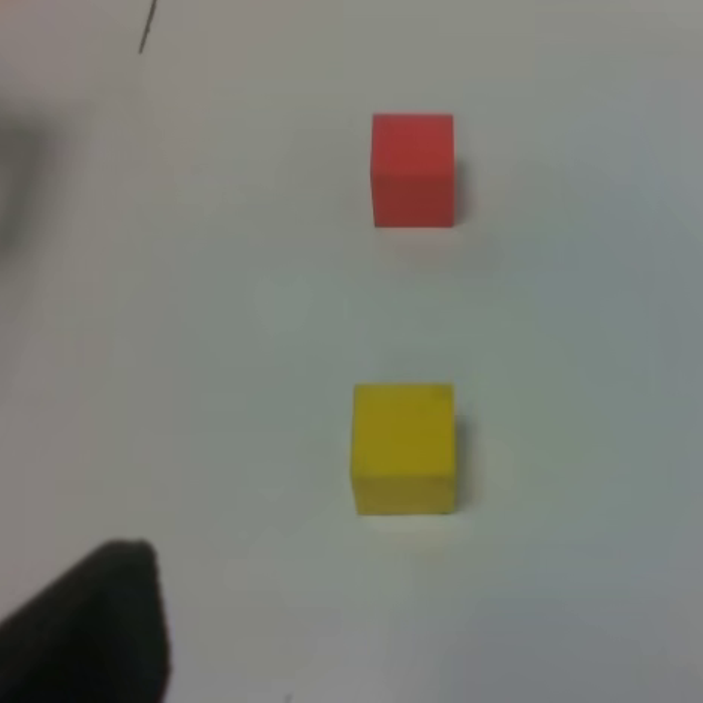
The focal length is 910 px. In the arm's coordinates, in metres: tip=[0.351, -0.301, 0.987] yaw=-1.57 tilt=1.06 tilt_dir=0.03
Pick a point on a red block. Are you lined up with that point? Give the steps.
Red block: at (412, 167)
Spot straight below the gripper: below the image
Offset right in the image ≈ -0.014 m
Offset up in the image ≈ 0.281 m
Image right, in the arm's axes = (cos(yaw), sin(yaw)) = (cos(-1.57), sin(-1.57)) = (0.001, -1.000)
Image up, in the arm's axes = (-sin(yaw), cos(yaw)) = (1.000, 0.001)
Move = offset right · image right + offset up · image up = -0.014 · (0.001, -1.000) + 0.281 · (1.000, 0.001) = (0.281, 0.014) m
New position = tip + move = (0.351, -0.301) + (0.281, 0.014) = (0.632, -0.287) m
Length of the move = √(0.281² + 0.014²) = 0.281 m
Lined up (within 0.02 m)? 0.281 ≥ 0.02, so no
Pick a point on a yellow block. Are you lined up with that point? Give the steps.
Yellow block: at (405, 447)
Spot straight below the gripper: below the image
Offset right in the image ≈ -0.017 m
Offset up in the image ≈ 0.134 m
Image right, in the arm's axes = (cos(yaw), sin(yaw)) = (cos(-1.57), sin(-1.57)) = (0.001, -1.000)
Image up, in the arm's axes = (-sin(yaw), cos(yaw)) = (1.000, 0.001)
Move = offset right · image right + offset up · image up = -0.017 · (0.001, -1.000) + 0.134 · (1.000, 0.001) = (0.134, 0.017) m
New position = tip + move = (0.351, -0.301) + (0.134, 0.017) = (0.485, -0.284) m
Length of the move = √(0.134² + 0.017²) = 0.135 m
Lined up (within 0.02 m)? 0.135 ≥ 0.02, so no
